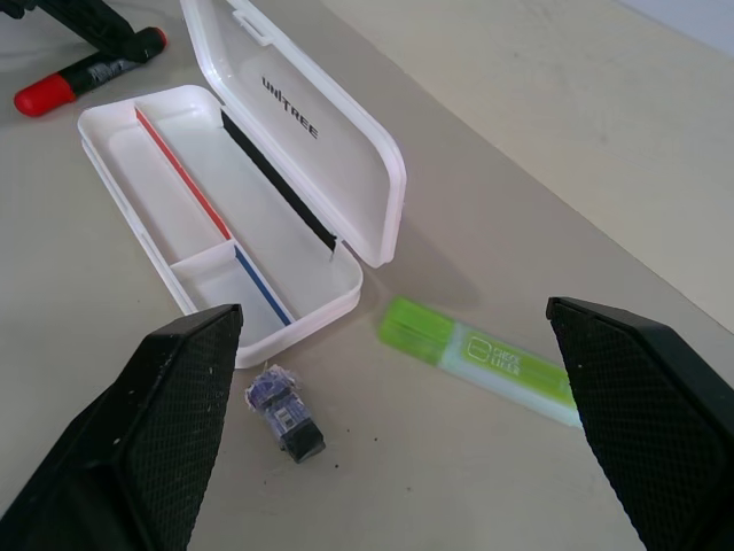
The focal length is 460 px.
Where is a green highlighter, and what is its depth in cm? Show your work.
Pixel: (482, 359)
Opposite edges: (476, 384), (496, 339)
Size in pixels = √((496 - 476)² + (384 - 339)²) = 49 px
Actual size ≈ 2.4 cm
Distance = focal length · actual size / size in pixels = 460 · 2.4 / 49 = 22.5 cm
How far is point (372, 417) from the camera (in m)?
0.20
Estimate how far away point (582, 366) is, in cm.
8.9
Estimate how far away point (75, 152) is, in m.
0.26
